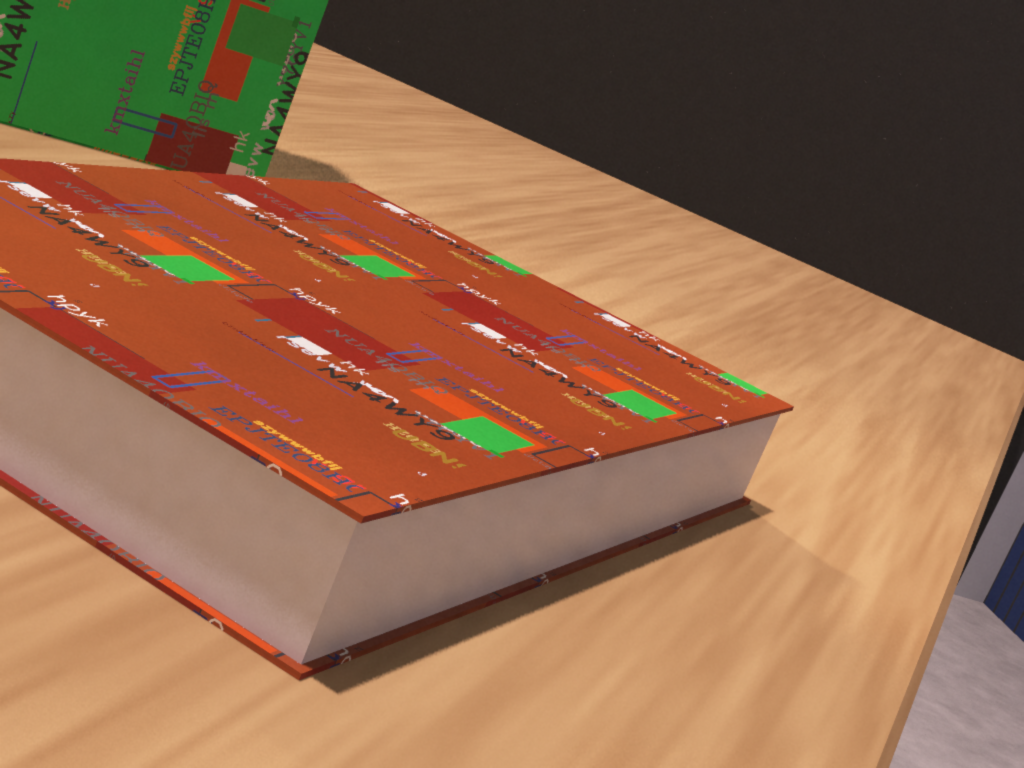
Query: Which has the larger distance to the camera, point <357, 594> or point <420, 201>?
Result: The more distant is point <420, 201>.
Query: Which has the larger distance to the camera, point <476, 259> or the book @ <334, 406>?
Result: The more distant is point <476, 259>.
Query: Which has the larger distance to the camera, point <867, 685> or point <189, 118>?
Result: The more distant is point <189, 118>.
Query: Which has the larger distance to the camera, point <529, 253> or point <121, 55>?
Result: The more distant is point <529, 253>.
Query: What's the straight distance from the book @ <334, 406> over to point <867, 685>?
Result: About 109 millimeters apart.
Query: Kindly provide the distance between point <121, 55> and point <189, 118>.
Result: Best guess: 25 millimeters.
